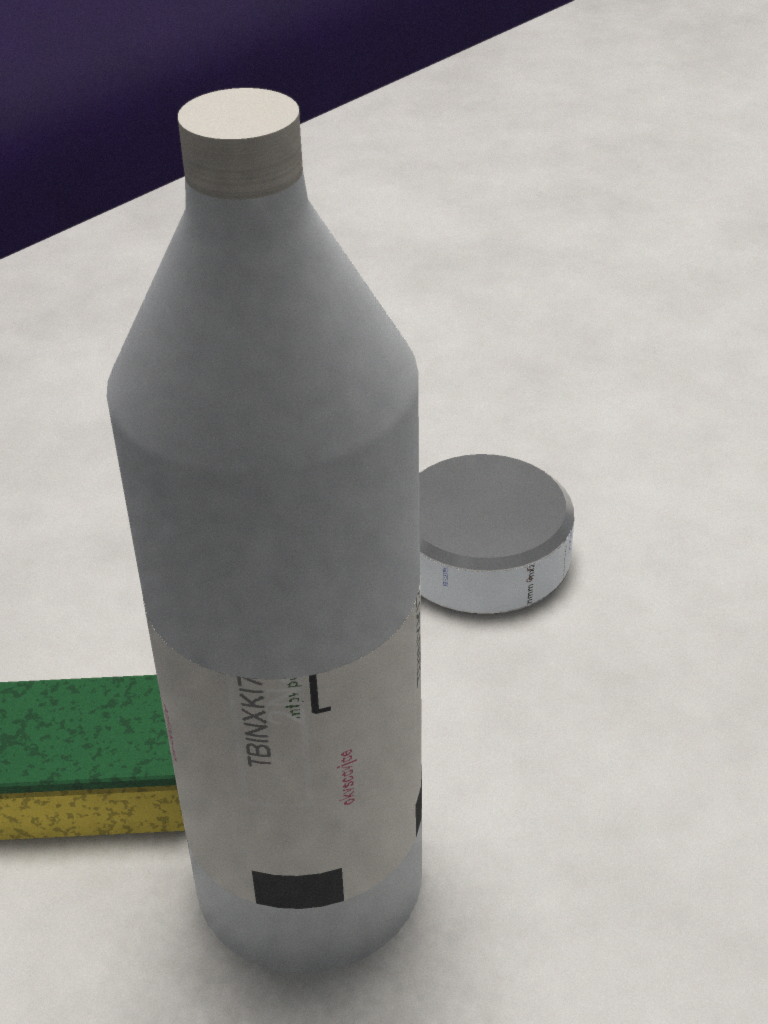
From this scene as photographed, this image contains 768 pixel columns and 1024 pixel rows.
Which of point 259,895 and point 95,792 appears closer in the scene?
point 259,895

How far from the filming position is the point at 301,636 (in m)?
0.403

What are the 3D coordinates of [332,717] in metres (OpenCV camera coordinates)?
(-0.016, 0.063, 0.428)

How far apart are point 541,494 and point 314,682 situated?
27.4 centimetres

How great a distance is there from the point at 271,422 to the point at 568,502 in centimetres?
32.4

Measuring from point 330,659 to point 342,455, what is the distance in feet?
0.240

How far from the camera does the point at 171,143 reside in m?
1.101

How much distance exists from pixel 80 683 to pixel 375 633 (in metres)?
0.204

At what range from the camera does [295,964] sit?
1.668ft

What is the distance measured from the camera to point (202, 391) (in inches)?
14.20

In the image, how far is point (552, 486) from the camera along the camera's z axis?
2.198 ft

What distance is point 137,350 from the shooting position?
14.76 inches

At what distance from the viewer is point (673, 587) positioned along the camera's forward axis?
665mm

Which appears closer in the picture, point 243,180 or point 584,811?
point 243,180

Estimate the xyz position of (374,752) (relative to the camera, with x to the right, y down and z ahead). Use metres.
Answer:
(-0.003, 0.077, 0.449)

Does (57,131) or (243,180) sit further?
(57,131)

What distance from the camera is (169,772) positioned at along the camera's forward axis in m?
0.540

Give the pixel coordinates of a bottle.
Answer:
[278,550]
